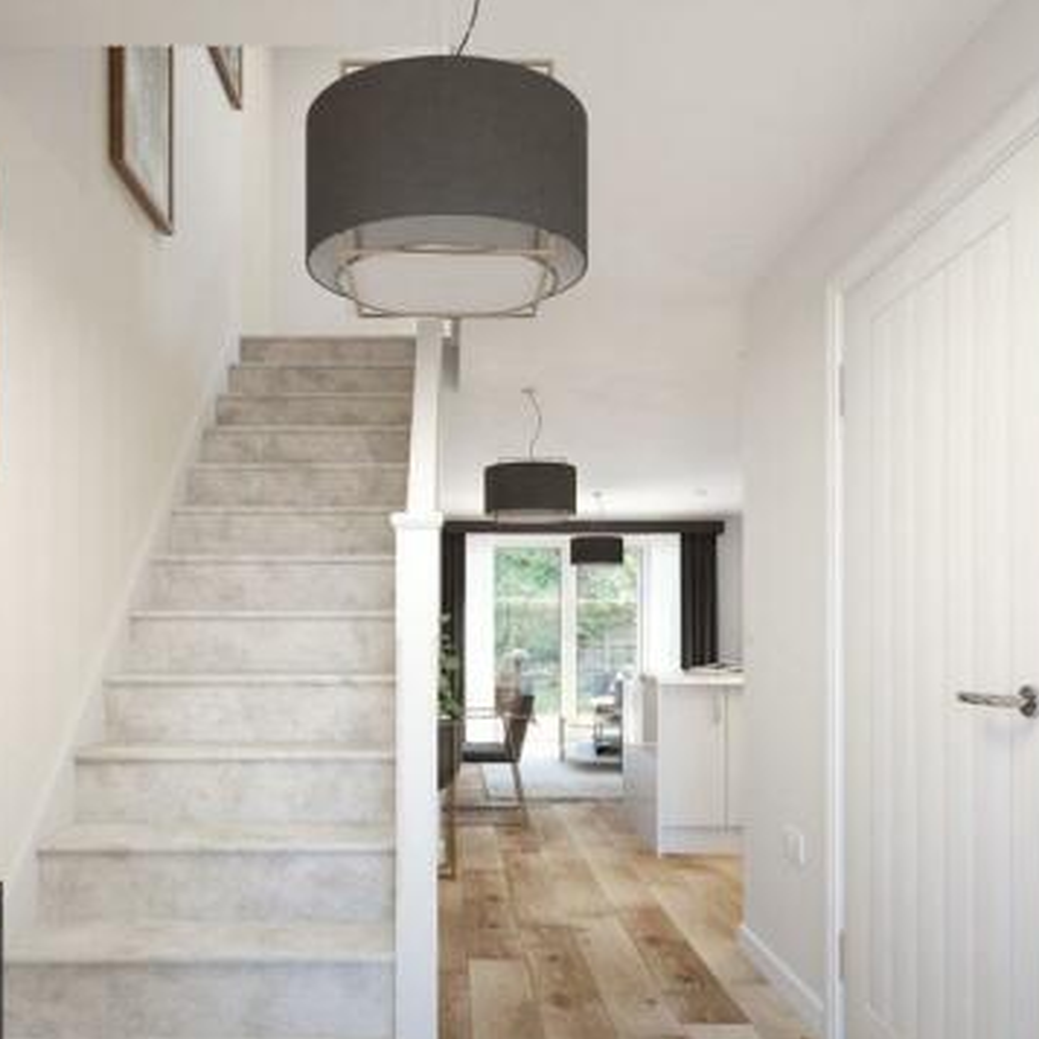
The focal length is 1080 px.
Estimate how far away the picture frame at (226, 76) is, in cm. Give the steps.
Edge pixels: (233, 44), (234, 109)
True size: about 30.1 cm
Size in the image = sqrt((234 - 233)^2 + (109 - 44)^2) = 65 px
Depth = focal length * true size / size in the image = 1080 * 30.1 / 65 = 500.1 cm
